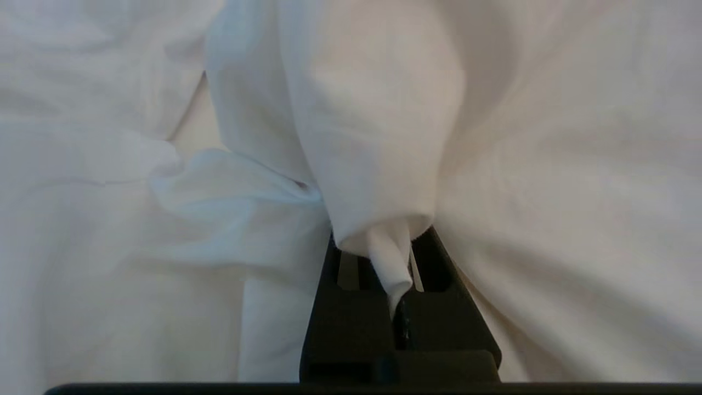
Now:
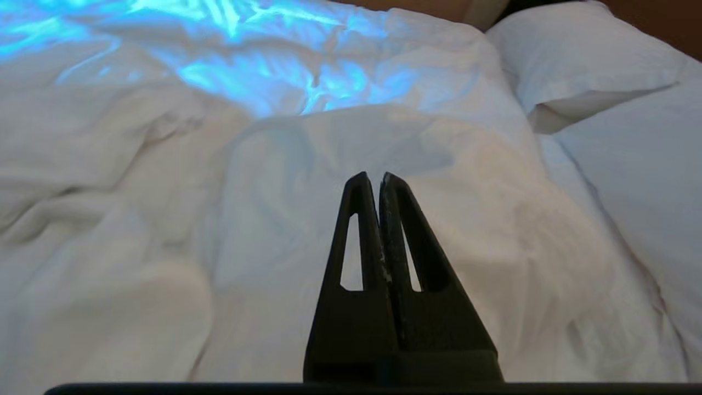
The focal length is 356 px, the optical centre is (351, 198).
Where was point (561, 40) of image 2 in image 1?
out of view
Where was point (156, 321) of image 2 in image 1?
out of view
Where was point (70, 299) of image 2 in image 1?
out of view
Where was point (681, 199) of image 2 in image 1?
out of view
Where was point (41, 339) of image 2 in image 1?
out of view
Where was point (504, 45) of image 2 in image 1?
out of view
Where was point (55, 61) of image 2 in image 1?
out of view
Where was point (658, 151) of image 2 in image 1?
out of view
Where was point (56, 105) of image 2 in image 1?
out of view
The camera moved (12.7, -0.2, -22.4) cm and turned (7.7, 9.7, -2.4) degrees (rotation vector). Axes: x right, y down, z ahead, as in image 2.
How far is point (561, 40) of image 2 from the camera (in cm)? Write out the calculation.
Match in image 1: out of view, so can't triangulate
Depth by eye: about 104.6 cm
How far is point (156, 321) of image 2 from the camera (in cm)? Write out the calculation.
Match in image 1: out of view, so can't triangulate
Depth by eye: about 35.2 cm
